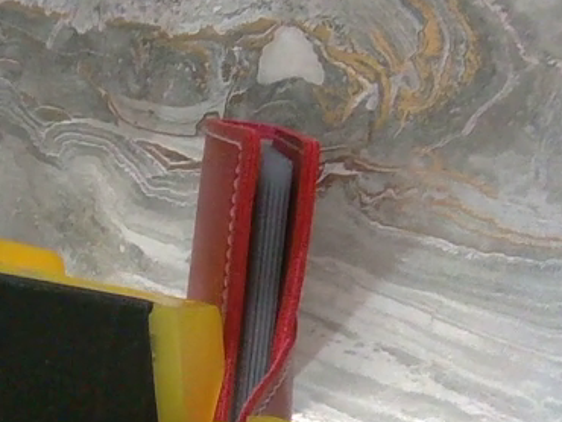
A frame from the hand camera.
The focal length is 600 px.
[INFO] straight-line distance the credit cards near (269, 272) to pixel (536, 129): 8.8 centimetres
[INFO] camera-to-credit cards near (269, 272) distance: 12.4 centimetres
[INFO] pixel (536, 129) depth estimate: 16.4 centimetres
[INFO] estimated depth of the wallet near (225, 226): 12.6 centimetres
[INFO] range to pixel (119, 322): 8.3 centimetres
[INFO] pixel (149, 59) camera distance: 20.1 centimetres
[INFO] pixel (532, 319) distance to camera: 16.9 centimetres
